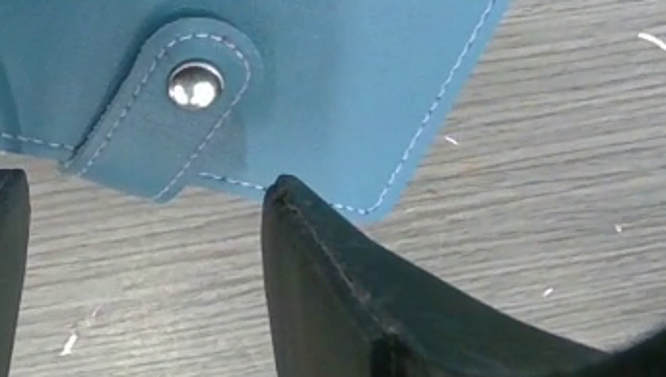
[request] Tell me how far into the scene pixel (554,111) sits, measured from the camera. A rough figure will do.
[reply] 20 cm
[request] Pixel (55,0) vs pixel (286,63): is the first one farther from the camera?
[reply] no
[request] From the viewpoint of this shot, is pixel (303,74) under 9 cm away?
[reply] no
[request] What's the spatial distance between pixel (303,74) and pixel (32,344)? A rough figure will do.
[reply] 10 cm
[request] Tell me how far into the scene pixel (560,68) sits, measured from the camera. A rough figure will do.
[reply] 20 cm
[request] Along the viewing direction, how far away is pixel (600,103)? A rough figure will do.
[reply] 21 cm
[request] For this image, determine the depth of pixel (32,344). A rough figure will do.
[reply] 20 cm
